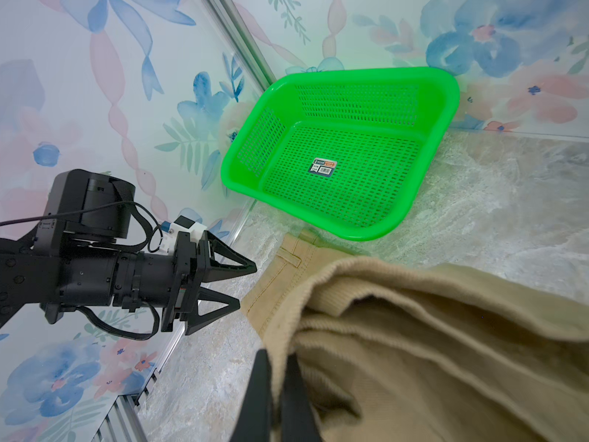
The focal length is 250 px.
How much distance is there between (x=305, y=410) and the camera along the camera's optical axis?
6.4 cm

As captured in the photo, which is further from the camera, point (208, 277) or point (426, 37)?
point (426, 37)

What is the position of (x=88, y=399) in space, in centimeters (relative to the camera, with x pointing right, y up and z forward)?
(-40.4, -32.6, 46.3)

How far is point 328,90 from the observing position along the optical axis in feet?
1.562

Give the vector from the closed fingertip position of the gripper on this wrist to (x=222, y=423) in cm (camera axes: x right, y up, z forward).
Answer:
(-11.3, -25.5, 30.0)

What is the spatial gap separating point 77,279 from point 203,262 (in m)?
0.113

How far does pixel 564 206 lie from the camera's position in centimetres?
31.8

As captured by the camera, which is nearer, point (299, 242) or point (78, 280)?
point (78, 280)

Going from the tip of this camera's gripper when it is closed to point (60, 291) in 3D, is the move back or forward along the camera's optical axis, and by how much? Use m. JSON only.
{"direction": "forward", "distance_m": 0.120}

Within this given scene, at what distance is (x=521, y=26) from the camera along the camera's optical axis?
0.281 meters

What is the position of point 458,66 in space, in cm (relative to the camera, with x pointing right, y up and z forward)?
(22.0, 19.4, 34.6)

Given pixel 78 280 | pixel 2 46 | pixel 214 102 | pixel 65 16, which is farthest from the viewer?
pixel 214 102

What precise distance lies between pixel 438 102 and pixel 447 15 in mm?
93

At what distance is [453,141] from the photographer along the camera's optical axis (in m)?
0.409

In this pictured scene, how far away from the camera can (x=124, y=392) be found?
0.519 meters

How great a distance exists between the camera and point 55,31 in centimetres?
30.5

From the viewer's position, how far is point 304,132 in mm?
559

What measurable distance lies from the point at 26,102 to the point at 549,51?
2.056 ft

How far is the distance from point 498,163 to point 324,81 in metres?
0.303

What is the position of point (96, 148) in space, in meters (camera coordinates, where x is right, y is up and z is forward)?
(-0.306, 0.104, 0.365)

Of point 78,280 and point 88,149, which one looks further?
point 88,149

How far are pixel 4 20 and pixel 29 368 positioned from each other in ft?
1.518

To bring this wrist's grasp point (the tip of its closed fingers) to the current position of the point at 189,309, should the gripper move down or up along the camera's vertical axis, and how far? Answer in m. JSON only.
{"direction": "down", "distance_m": 0.043}

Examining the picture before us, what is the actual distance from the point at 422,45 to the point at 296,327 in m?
0.405

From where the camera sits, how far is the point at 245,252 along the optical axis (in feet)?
1.674

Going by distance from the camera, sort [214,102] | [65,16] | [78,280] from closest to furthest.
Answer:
[78,280] < [65,16] < [214,102]

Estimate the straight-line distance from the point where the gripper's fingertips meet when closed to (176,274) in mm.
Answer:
191
